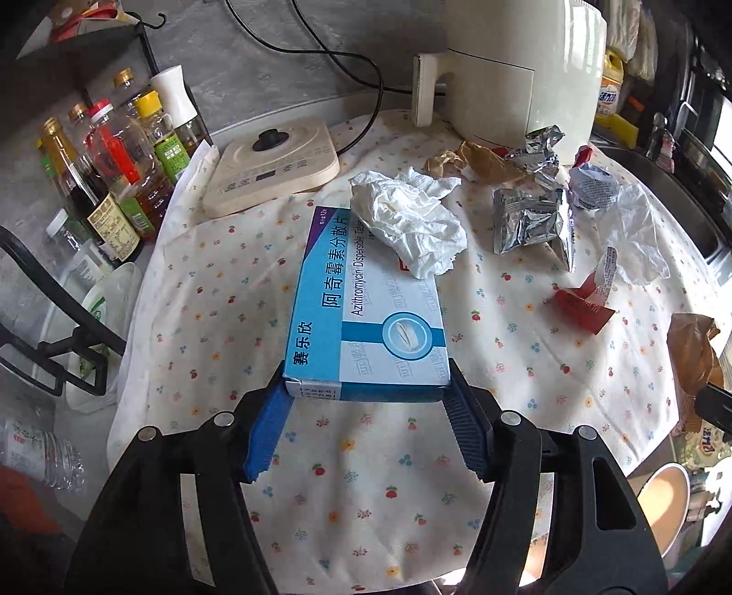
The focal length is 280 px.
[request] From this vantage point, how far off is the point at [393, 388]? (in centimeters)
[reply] 9.8
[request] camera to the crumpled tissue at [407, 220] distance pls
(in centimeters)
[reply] 13.0
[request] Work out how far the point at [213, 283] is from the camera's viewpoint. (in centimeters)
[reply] 23.9
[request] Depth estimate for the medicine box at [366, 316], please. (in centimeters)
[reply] 11.3
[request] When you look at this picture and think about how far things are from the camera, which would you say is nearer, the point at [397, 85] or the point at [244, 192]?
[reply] point at [244, 192]
